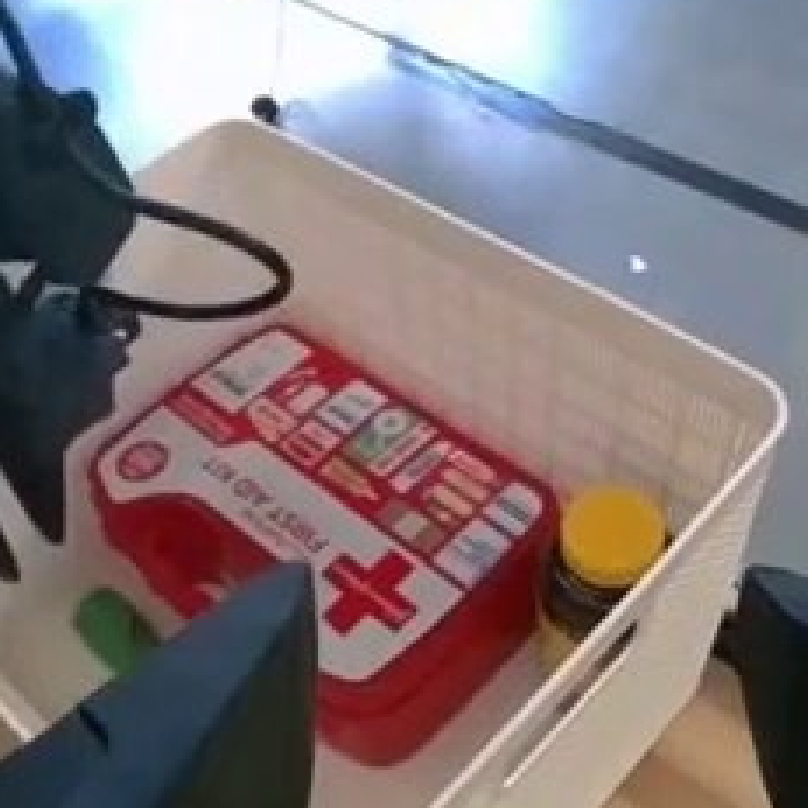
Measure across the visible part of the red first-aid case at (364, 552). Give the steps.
Real size ≈ 24.3 cm
Endpoints: (175, 391), (497, 666)
Size in the image = sqrt((497 - 175)^2 + (666 - 391)^2) = 423 px
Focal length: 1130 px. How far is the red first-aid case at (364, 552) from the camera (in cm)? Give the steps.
Distance from the camera = focal length * real size / size in the image = 1130 * 24.3 / 423 = 64.9 cm
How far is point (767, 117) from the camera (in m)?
2.389
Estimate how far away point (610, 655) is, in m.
0.452
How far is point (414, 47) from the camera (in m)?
2.687
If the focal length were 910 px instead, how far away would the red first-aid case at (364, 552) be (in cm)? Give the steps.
Distance from the camera = focal length * real size / size in the image = 910 * 24.3 / 423 = 52.3 cm
